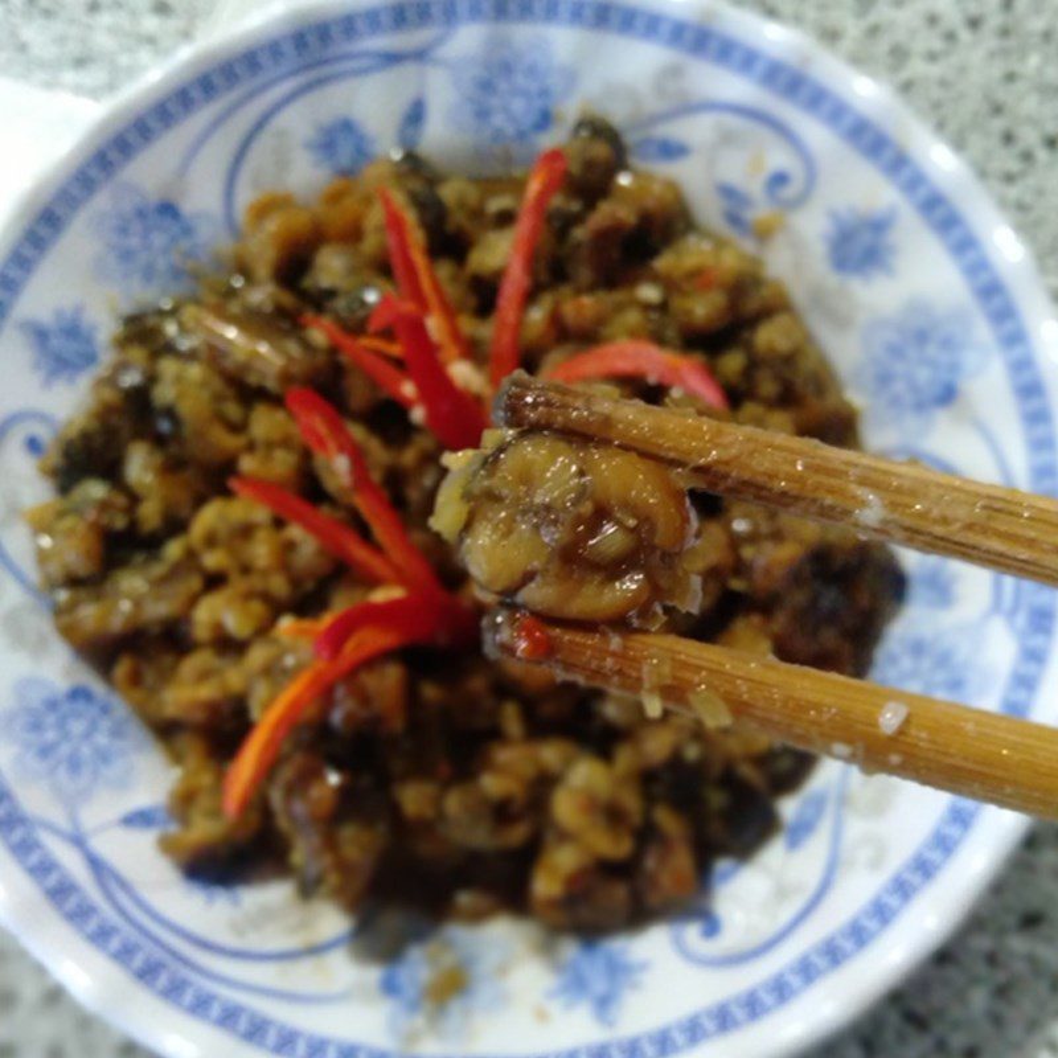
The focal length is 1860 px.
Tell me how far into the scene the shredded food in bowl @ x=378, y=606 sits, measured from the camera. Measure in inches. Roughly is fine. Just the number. 11
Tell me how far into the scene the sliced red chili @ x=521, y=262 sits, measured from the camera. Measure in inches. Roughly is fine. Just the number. 11
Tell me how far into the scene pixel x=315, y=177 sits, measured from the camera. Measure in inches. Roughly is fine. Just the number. 12
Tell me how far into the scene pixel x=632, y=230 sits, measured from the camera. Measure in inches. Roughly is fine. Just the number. 11
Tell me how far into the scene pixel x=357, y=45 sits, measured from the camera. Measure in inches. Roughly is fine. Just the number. 11
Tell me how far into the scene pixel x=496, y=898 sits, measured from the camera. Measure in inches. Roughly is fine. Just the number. 11
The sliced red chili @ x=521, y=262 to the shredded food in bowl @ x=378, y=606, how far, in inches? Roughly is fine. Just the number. 2
